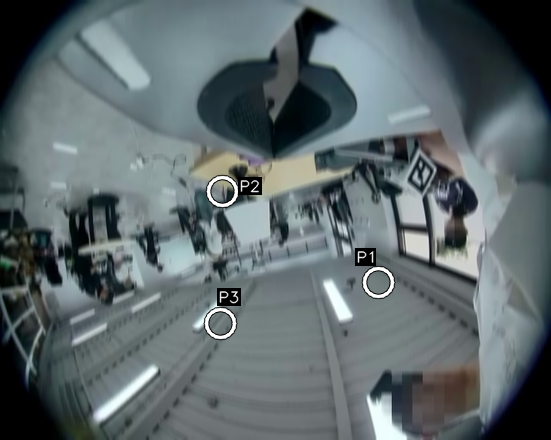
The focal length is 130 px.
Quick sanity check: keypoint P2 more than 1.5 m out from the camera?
yes

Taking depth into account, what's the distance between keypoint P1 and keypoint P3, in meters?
roughly 3.45 m

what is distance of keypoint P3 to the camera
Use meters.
roughly 2.08 m

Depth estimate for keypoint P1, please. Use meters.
roughly 2.29 m

